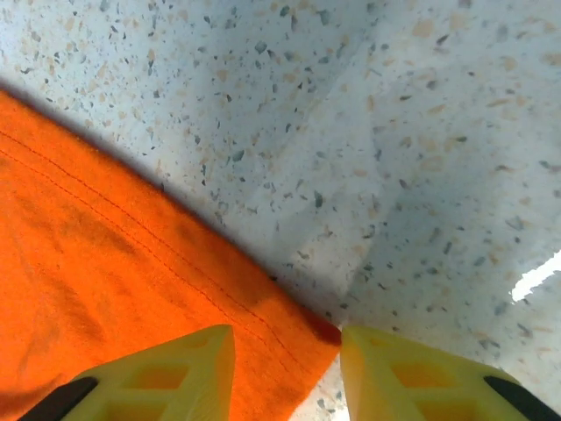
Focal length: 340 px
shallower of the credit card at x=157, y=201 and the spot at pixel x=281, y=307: not in the image
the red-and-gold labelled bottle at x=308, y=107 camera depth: red-and-gold labelled bottle not visible
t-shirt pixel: x=88, y=290
